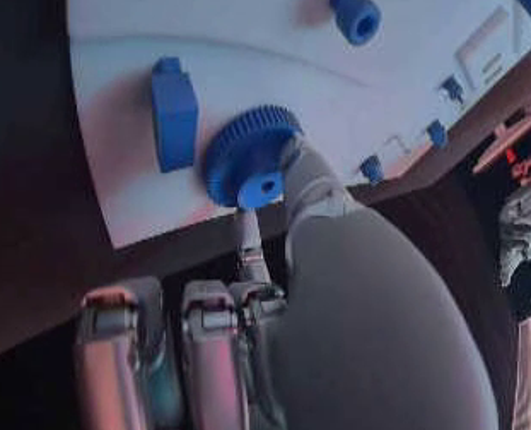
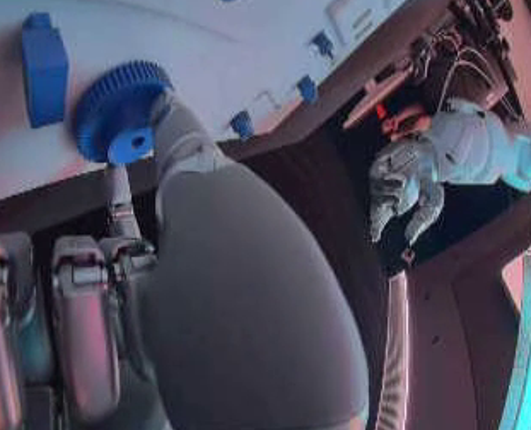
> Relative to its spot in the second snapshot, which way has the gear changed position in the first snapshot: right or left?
right
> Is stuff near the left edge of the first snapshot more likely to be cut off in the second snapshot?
yes
